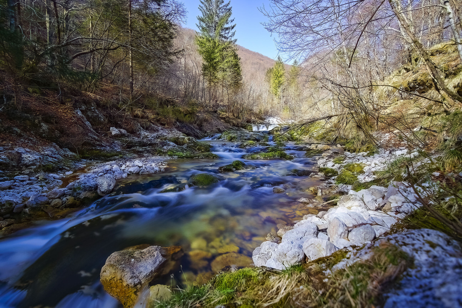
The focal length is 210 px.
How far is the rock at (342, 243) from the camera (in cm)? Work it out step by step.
Edges: (333, 243), (352, 244)
Physical size ≈ 17.9 cm
Size in the image = √((352 − 333)² + (244 − 243)²) = 19 px
Depth = focal length × physical size ÷ size in the image = 210 × 17.9 ÷ 19 = 197.8 cm
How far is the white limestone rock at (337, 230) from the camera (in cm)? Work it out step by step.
Edges: (334, 217), (334, 241)
Physical size ≈ 24.3 cm
Size in the image = 241 − 217 = 24 px
Depth = focal length × physical size ÷ size in the image = 210 × 24.3 ÷ 24 = 212.6 cm
